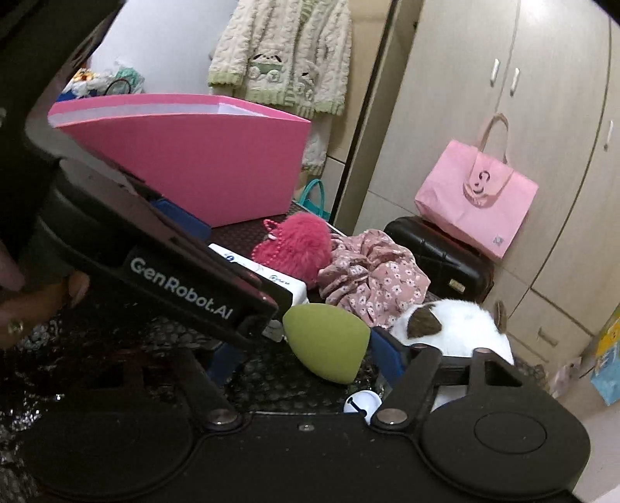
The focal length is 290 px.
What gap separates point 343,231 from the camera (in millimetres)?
1238

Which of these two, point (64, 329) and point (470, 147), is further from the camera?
point (470, 147)

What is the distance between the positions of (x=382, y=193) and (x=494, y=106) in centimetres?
53.1

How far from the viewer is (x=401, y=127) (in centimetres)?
89.3

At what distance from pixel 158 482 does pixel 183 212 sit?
172mm

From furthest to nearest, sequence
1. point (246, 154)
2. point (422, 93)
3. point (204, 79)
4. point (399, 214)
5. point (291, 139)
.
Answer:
point (204, 79), point (399, 214), point (422, 93), point (291, 139), point (246, 154)

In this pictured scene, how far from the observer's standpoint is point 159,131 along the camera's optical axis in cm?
17.5

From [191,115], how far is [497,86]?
3.064ft

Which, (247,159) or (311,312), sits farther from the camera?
(247,159)

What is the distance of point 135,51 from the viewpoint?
0.92 meters

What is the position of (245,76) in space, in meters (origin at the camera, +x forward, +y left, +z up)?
(0.839, 0.212, 0.677)

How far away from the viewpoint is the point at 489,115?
677 mm

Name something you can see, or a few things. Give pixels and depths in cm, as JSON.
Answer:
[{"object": "cream garment", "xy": [283, 54], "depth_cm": 82.0}, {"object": "owl plush", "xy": [457, 329], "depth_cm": 12.1}, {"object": "green sponge", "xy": [326, 346], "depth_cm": 14.4}, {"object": "small white bell", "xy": [362, 402], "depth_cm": 13.3}]

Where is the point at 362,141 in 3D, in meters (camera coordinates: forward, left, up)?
(1.141, -0.245, 0.548)

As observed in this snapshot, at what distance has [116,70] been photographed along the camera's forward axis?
86.6 cm

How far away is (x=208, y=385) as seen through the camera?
0.07m

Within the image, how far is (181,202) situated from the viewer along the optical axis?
0.23 metres

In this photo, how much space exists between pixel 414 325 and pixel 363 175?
1.12m
